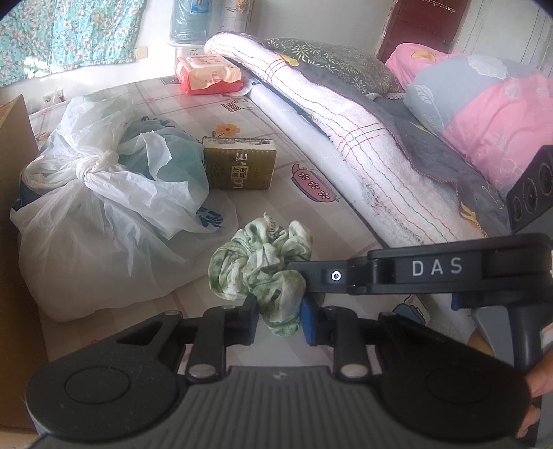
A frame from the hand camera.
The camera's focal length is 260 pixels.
1. How far from the camera would you say the surface at (168, 204) is? Use a full sentence.
The surface at (168, 204) sits 0.160 metres from the camera.
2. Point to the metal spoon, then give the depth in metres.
I can't see the metal spoon here.
